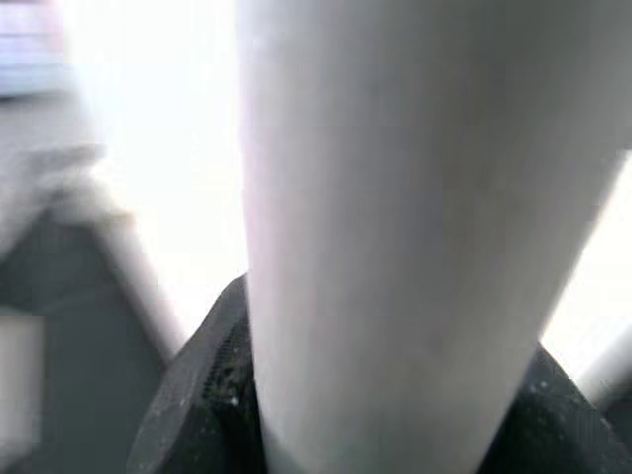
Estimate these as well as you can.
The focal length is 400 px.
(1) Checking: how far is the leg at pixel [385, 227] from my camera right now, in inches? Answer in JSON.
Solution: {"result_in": 1.9}
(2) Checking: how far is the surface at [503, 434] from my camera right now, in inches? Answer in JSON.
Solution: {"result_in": 2.4}
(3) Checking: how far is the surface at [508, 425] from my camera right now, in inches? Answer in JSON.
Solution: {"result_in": 2.4}
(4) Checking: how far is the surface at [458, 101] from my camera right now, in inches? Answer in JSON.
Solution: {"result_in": 1.6}
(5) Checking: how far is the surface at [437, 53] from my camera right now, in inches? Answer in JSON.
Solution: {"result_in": 1.6}
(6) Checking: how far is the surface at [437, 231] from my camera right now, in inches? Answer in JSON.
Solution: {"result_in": 1.8}
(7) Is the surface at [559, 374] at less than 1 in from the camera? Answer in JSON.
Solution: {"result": false}
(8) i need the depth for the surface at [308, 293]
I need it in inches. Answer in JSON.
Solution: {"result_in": 2.1}
